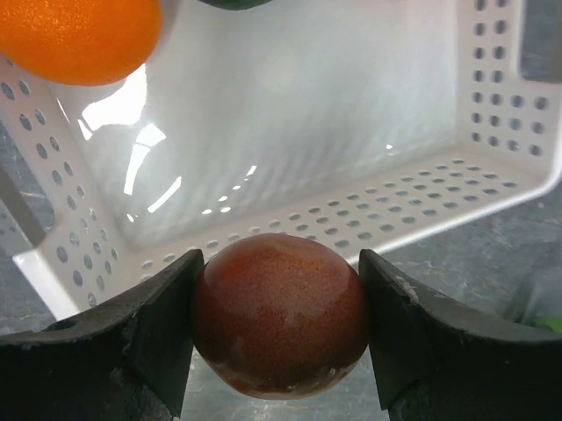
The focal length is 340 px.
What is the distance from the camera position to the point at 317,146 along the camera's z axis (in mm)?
246

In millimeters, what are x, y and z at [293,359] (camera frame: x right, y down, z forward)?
(2, 42, 97)

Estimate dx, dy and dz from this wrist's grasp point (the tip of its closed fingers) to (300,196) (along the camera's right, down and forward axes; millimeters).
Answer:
(13, -29, 108)

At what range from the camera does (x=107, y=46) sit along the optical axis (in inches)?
5.76

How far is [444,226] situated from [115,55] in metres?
0.192

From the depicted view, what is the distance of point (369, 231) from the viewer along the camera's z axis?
0.677 feet

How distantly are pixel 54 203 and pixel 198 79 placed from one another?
0.106 m

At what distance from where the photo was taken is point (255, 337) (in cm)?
9.8

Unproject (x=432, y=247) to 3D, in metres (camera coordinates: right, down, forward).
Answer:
(0.136, 0.035, 0.317)

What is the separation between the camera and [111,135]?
20.7 centimetres

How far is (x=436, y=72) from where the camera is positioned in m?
0.247

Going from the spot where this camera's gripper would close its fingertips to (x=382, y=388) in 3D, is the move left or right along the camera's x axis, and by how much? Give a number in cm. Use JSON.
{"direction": "right", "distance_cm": 3.3}

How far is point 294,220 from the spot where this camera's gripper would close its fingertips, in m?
0.088

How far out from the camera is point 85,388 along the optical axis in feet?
0.197

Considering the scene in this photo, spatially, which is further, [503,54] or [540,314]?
[540,314]

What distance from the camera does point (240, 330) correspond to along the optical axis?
99mm

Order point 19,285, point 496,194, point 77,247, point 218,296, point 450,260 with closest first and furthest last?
1. point 218,296
2. point 77,247
3. point 496,194
4. point 19,285
5. point 450,260

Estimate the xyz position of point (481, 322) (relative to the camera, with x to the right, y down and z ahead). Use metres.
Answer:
(0.042, 0.024, 0.073)

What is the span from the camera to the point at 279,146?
23.9 cm

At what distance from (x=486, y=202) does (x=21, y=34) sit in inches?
9.63

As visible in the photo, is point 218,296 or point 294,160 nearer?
point 218,296

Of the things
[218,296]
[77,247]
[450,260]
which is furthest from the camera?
[450,260]

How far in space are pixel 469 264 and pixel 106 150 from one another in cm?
33.4

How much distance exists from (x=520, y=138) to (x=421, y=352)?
20.1cm

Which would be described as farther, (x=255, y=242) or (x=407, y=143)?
(x=407, y=143)

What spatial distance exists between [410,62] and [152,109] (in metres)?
0.177

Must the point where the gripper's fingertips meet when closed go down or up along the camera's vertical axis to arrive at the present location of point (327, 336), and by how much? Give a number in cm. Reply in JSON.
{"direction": "down", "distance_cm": 1.8}
